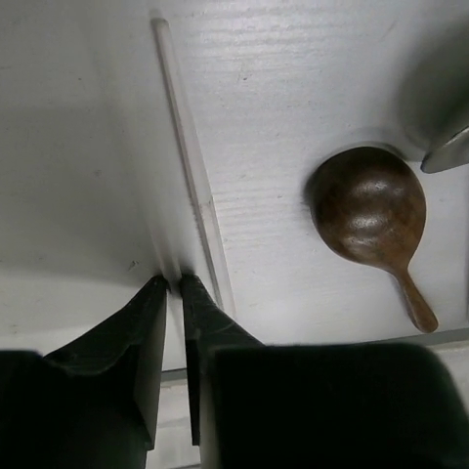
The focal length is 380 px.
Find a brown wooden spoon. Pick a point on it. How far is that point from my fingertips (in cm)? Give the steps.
Where the fingertips would meet: pixel (171, 281), depth: about 14.9 cm
Brown wooden spoon: pixel (371, 210), depth: about 10.9 cm
Forward = object depth - fingertip depth = 10.9 - 14.9 = -4.0 cm
Right of the fingertips: about 5.9 cm
Down from the fingertips: about -2.5 cm
Straight-line distance = sqrt(forward^2 + right^2 + down^2) = sqrt((-4.0)^2 + 5.9^2 + (-2.5)^2) = 7.6 cm
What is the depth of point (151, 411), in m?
0.11
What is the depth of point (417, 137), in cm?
10.3
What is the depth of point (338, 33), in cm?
7.7
